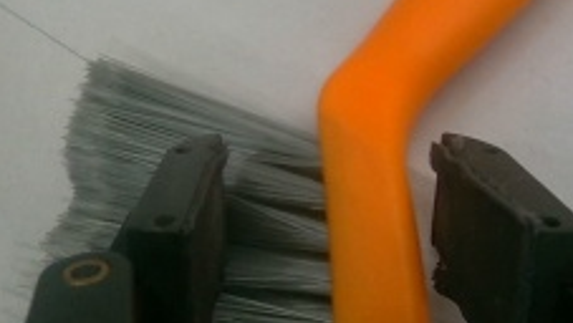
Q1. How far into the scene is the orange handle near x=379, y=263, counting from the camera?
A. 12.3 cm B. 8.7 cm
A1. B

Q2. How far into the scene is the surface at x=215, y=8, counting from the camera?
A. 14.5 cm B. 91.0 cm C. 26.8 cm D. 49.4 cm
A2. A

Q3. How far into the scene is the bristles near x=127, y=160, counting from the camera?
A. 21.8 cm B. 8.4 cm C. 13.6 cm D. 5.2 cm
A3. C

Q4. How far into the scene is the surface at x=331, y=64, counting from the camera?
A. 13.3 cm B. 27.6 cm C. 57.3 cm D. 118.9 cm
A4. A

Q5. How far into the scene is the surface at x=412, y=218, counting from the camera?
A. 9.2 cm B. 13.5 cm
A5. A

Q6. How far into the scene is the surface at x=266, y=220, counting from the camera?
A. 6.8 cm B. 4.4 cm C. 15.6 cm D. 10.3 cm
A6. D

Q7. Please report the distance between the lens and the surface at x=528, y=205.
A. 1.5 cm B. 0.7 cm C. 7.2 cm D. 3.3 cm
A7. C

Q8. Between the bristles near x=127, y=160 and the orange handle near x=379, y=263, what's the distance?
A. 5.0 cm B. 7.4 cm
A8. B

